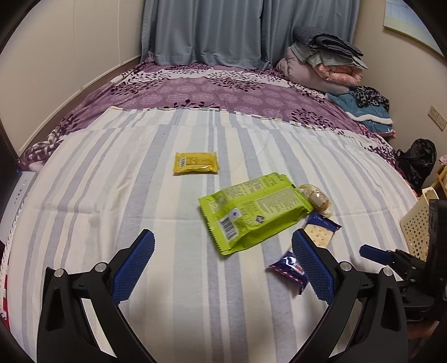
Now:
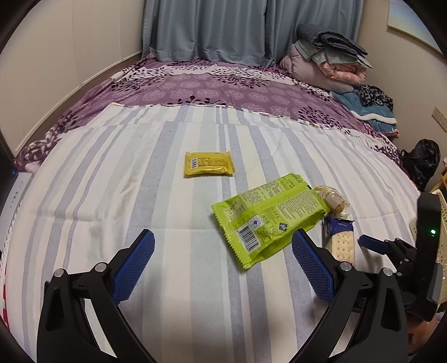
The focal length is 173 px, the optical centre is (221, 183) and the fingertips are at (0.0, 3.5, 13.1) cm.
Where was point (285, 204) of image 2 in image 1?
[265, 200]
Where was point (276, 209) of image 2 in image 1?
[255, 203]
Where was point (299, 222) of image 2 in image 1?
[276, 216]
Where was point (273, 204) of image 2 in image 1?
[252, 199]
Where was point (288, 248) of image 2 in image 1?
[268, 241]
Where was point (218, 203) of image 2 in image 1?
[204, 197]
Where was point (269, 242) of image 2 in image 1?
[245, 232]
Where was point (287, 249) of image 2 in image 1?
[265, 241]
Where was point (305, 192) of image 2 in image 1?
[286, 190]
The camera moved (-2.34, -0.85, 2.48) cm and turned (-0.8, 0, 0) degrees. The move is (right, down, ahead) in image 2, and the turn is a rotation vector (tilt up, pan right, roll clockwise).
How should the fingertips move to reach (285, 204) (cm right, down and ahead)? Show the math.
In image 1: (265, 200)
Lens distortion: too large to triangulate
Depth: about 18.5 cm
Right of the camera: about 7.3 cm
Down from the camera: about 2.5 cm
From the fingertips = (right, down, depth) - fingertips = (7.3, 2.5, 18.5) - (0.0, 3.5, 13.1) = (7.3, -1.0, 5.4) cm
If I closed now, would that point be between the fingertips? no
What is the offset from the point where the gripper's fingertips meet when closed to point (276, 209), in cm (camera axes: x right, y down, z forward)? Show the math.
In image 1: (255, 203)
Lens distortion: too large to triangulate
Depth: about 18.0 cm
Right of the camera: about 6.0 cm
Down from the camera: about 2.9 cm
From the fingertips = (right, down, depth) - fingertips = (6.0, 2.9, 18.0) - (0.0, 3.5, 13.1) = (6.0, -0.6, 4.9) cm
If I closed now, would that point be between the fingertips? no
